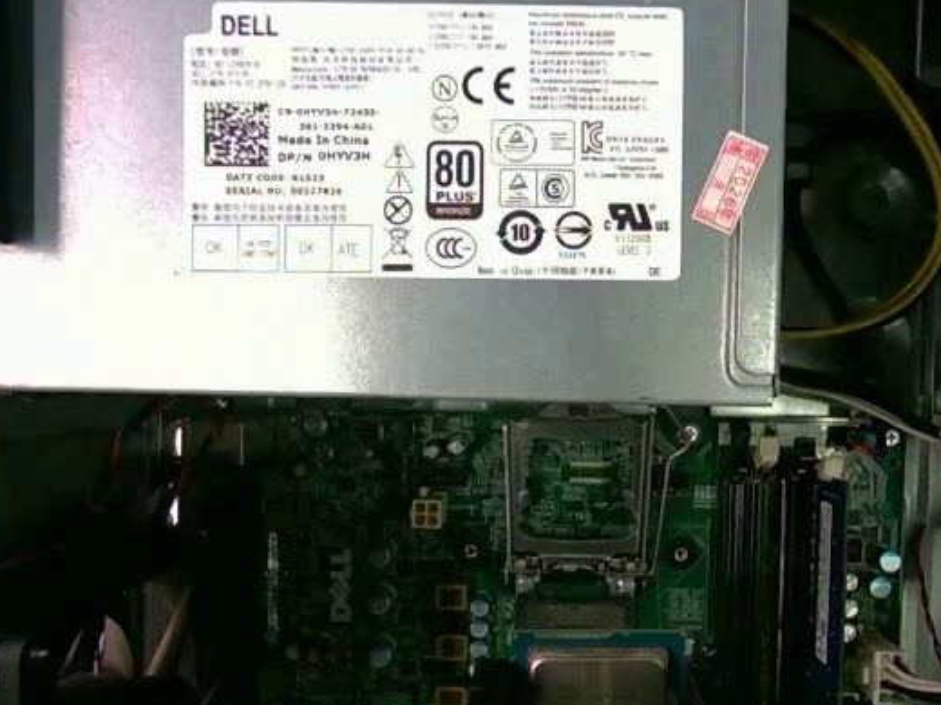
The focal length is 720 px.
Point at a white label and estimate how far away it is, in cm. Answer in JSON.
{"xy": [370, 140], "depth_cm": 11.1}
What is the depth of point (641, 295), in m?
0.112
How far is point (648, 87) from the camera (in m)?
0.111
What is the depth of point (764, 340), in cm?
11.3
